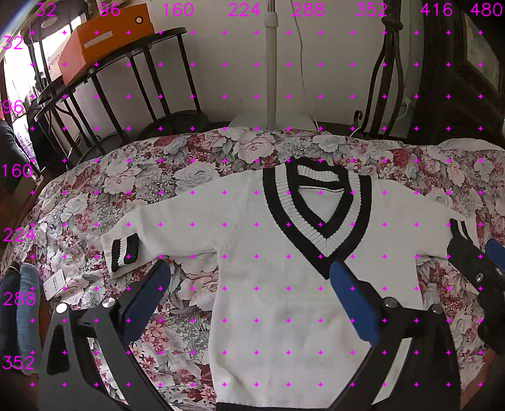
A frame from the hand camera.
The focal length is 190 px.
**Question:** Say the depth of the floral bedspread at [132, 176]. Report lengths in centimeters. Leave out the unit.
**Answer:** 38.5

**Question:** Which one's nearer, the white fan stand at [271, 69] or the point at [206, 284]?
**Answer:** point at [206, 284]

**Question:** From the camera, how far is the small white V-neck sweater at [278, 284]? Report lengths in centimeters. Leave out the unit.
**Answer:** 26.5

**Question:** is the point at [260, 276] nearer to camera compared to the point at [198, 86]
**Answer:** Yes.

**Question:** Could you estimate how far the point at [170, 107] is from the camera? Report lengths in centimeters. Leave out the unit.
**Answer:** 77.3

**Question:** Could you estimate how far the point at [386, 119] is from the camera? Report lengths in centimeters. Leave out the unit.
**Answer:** 68.0

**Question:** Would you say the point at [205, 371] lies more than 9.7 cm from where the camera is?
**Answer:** Yes.

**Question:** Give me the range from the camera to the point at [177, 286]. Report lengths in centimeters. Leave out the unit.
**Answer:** 27.5

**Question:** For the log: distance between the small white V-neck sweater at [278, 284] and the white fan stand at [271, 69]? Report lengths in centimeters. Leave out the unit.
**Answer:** 57.5

